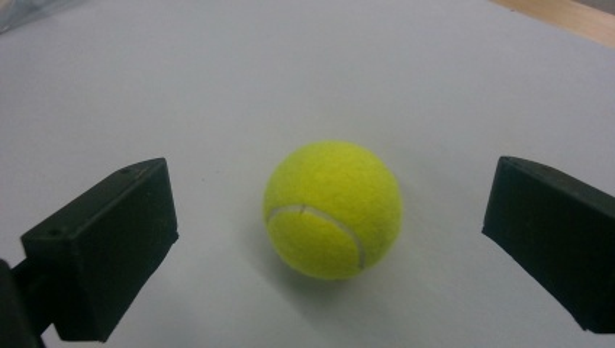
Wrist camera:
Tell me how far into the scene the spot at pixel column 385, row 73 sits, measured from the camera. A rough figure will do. 10 in
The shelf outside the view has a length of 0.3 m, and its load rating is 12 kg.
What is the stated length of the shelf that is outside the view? 0.3 m
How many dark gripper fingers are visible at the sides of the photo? Two
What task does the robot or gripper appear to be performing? Apparently preparing to grasp an object
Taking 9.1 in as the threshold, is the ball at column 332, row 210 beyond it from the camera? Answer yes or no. No
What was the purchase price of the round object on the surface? The photo cannot show its price.
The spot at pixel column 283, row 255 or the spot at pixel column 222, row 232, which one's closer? The spot at pixel column 283, row 255
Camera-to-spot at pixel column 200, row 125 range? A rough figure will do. 9 in
